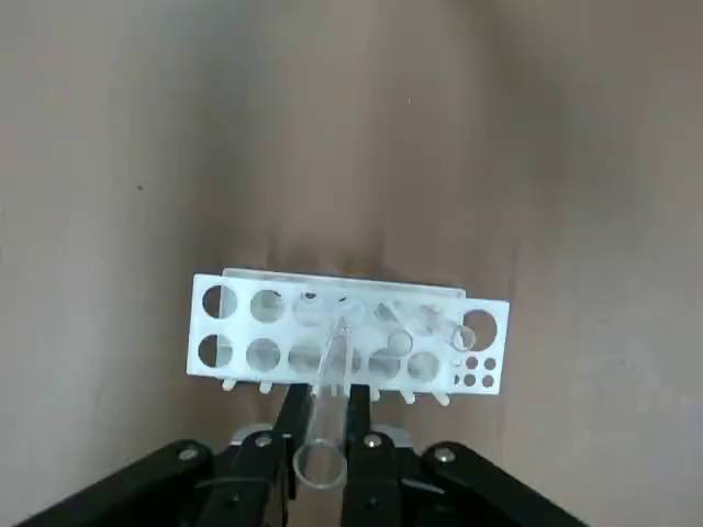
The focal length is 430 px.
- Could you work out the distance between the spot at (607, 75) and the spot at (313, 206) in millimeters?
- 308 mm
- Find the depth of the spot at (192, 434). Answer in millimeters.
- 385 mm
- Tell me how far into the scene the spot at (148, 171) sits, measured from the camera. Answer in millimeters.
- 370 mm
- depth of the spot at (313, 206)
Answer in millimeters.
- 385 mm
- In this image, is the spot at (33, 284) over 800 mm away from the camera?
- no
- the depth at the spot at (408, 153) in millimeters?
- 390 mm
